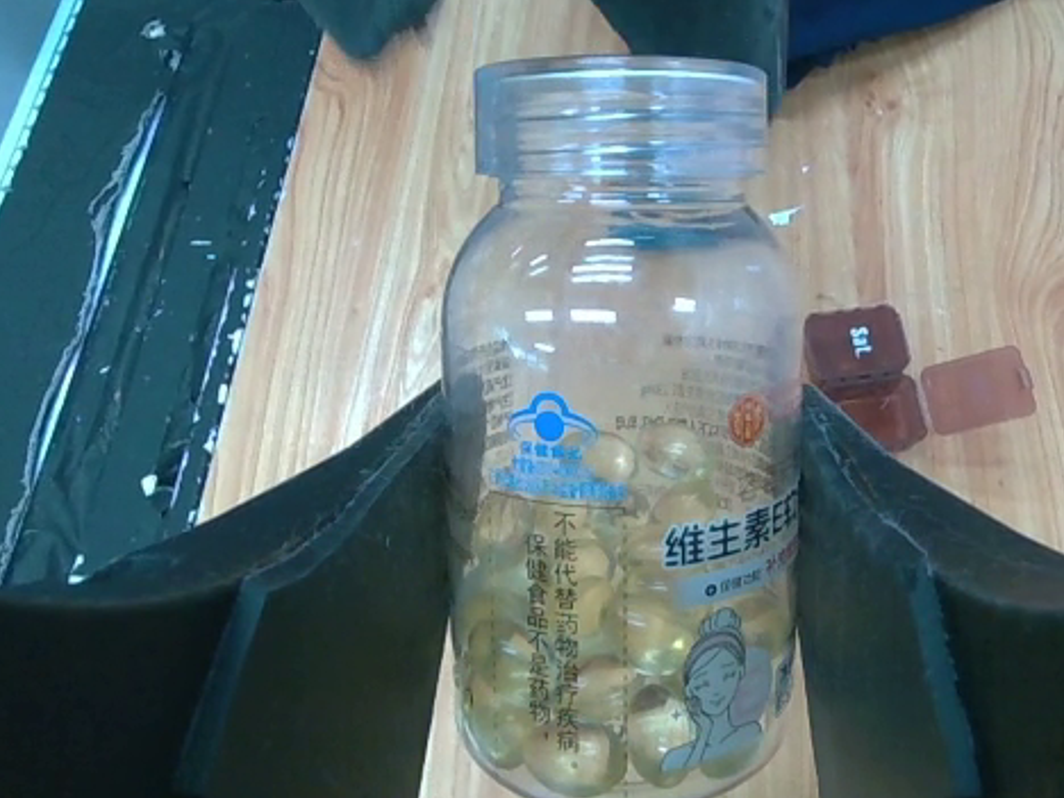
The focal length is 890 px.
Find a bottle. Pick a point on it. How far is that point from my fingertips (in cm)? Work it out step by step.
Where the fingertips would meet: at (628, 407), depth: about 14.9 cm
Bottle: at (619, 323), depth: about 10.4 cm
Ahead = object depth - fingertip depth = 10.4 - 14.9 = -4.5 cm
Right of the fingertips: about 0.1 cm
Down from the fingertips: about -1.6 cm
Total distance = sqrt(ahead^2 + right^2 + down^2) = sqrt((-4.5)^2 + 0.1^2 + (-1.6)^2) = 4.8 cm
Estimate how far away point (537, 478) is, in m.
0.106
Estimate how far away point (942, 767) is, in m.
0.065
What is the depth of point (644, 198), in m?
0.107
